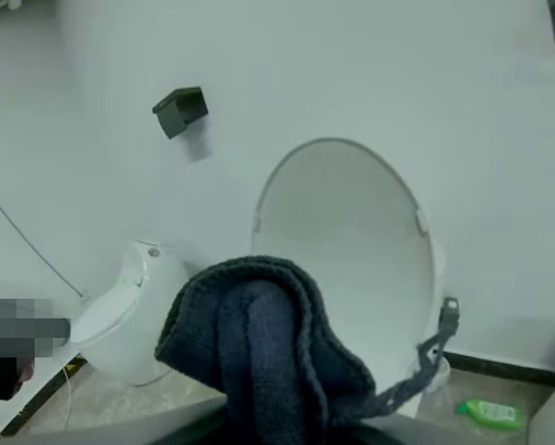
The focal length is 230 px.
depth from camera for the point at (216, 89)
74.6 cm
Find the lid and give the pixel. Write "NOT_FOUND" for anything that's not in the picture.
(358, 245)
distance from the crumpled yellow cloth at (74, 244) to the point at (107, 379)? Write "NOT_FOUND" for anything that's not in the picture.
NOT_FOUND
Locate the cloth and estimate the distance from the camera (cm). Write "NOT_FOUND" for anything that's not in the picture.
(258, 347), 7.0 cm
How far away does the point at (306, 88) sit from the point where this was shot?
60.2 cm
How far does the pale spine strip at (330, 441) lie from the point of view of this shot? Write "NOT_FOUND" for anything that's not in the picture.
NOT_FOUND
